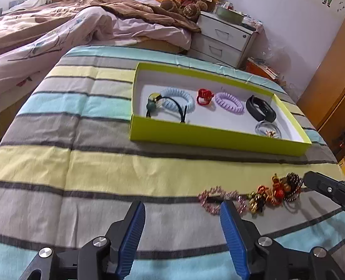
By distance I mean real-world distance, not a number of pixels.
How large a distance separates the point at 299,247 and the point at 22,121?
0.361 meters

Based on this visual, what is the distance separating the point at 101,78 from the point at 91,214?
228 mm

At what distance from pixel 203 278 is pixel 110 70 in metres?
0.340

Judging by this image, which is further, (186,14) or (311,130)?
(186,14)

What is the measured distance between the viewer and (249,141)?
23.1 centimetres

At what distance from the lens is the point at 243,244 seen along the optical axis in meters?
0.071

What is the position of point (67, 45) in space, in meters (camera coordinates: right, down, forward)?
(-0.367, -0.333, 0.540)

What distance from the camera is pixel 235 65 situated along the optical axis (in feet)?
4.140

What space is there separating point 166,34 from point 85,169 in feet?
3.490

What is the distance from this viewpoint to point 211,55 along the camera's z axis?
1.295 meters

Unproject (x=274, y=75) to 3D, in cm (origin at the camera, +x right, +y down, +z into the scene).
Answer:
(85.3, -56.6, 139.8)

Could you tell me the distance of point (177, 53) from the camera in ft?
4.227

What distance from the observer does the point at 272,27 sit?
1303 millimetres

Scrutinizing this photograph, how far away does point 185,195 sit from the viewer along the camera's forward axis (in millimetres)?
179

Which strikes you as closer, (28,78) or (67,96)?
(67,96)

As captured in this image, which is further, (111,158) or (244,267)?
(111,158)

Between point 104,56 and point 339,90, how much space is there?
1.104 metres

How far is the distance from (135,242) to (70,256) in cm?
3.7

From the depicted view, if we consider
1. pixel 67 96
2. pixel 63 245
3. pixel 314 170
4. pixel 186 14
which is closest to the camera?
pixel 63 245

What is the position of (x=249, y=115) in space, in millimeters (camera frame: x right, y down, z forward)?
(135, -44, 317)

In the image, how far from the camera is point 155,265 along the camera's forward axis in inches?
4.88

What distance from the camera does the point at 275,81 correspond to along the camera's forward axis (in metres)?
1.388

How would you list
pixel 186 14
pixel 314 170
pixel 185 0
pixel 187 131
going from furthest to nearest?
pixel 185 0 > pixel 186 14 > pixel 314 170 > pixel 187 131
